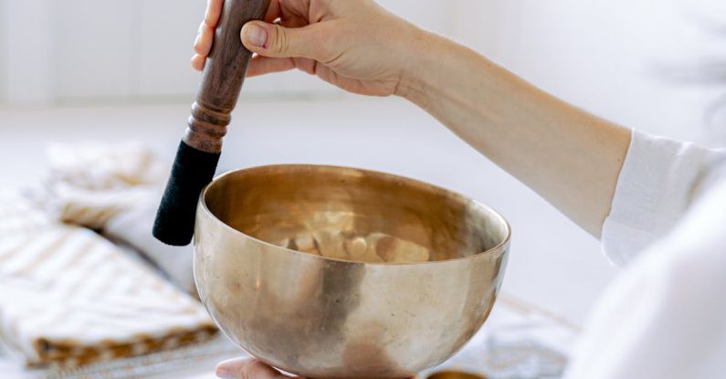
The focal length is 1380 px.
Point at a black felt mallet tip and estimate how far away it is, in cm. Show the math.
Pixel: (184, 194)
Edge pixels: (167, 244), (199, 150)
Span in the image = sqrt((199 - 167)**2 + (244 - 150)**2) = 99 px
Actual span ~ 6.8 cm
Depth = focal length * actual span / span in the image = 1380 * 6.8 / 99 = 94.8 cm
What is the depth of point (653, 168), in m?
1.056
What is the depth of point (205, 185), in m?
0.944
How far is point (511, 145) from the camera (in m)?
1.084
